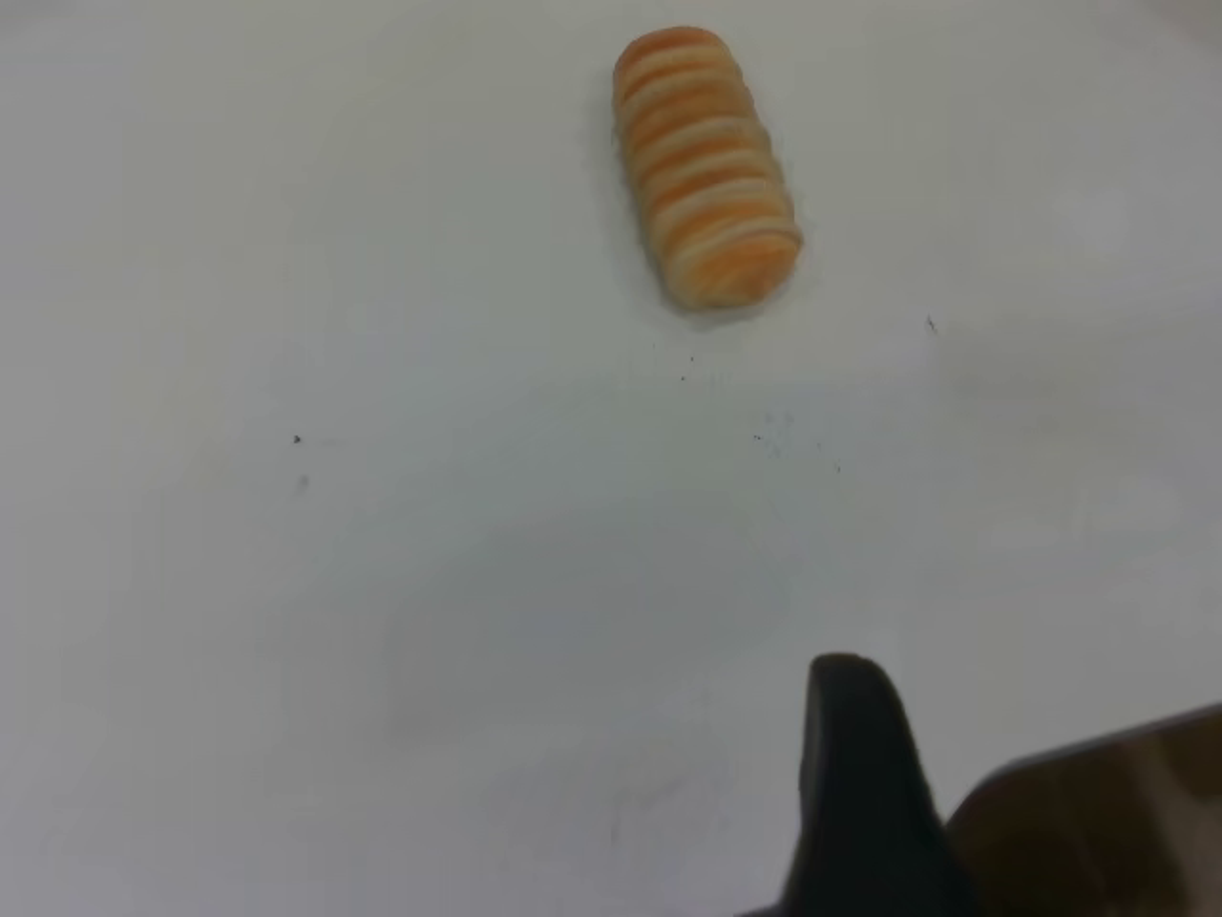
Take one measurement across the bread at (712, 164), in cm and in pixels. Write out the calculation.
Real size ≈ 6.2 cm
Endpoints: (634, 190), (770, 145)
Apparent size = sqrt((770 - 634)^2 + (190 - 145)^2) = 143 px
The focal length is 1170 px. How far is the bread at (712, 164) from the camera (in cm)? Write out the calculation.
Distance = focal length * real size / apparent size = 1170 * 6.2 / 143 = 50.7 cm
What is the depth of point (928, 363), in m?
0.493
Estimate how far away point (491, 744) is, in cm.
43.1
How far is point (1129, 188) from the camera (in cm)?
52.8
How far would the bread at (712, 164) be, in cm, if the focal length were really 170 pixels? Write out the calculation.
Distance = focal length * real size / apparent size = 170 * 6.2 / 143 = 7.4 cm
